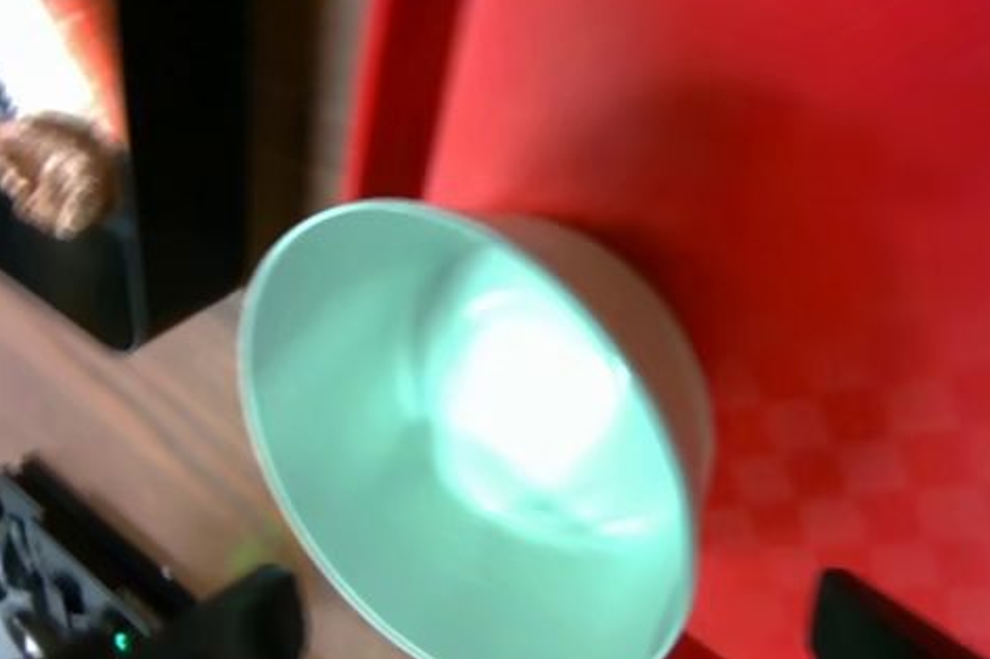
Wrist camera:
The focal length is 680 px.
How much should the hand move in the plane at right angles to the fingers to point right at the red tray near (896, 164)? 2.5in right / 2.0in up
What is the remaining forward travel for the fingers to reach the red tray near (896, 164)? roughly 2.2in
